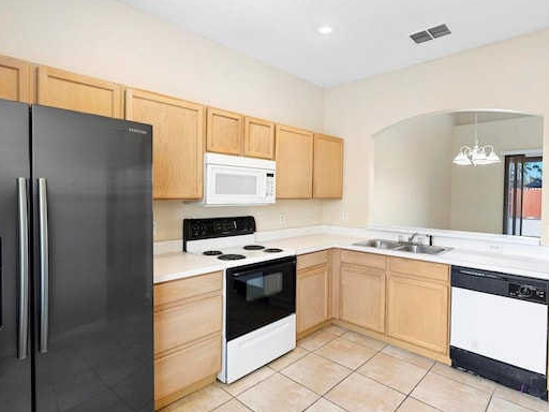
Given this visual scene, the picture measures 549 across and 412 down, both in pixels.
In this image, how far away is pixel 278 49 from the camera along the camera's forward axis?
3.10m

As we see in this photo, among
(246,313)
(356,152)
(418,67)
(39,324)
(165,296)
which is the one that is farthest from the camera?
(356,152)

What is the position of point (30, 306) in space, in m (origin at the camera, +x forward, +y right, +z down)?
(1.42, -1.04, 0.43)

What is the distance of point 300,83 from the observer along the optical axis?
3898mm

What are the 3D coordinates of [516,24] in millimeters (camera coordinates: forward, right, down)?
(2451, 1963, -1475)

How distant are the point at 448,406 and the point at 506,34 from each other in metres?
3.02

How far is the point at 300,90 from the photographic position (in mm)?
3907

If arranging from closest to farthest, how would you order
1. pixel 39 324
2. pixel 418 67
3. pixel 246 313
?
pixel 39 324 < pixel 246 313 < pixel 418 67

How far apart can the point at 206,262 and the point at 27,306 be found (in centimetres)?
117

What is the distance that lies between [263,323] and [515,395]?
1952 mm

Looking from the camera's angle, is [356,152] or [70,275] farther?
[356,152]

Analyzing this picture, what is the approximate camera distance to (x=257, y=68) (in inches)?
134

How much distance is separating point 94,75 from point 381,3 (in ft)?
7.02

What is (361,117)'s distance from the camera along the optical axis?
383cm

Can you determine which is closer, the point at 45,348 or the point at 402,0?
the point at 45,348

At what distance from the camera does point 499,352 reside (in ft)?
7.74

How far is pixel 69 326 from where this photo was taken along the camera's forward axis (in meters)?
1.53

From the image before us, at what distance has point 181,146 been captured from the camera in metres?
2.47

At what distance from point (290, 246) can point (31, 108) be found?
2312 mm

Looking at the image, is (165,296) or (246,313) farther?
(246,313)

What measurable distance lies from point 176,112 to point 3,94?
982mm

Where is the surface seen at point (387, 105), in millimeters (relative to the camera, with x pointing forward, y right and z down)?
(3587, 1314, -1162)

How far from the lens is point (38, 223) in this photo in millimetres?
1412
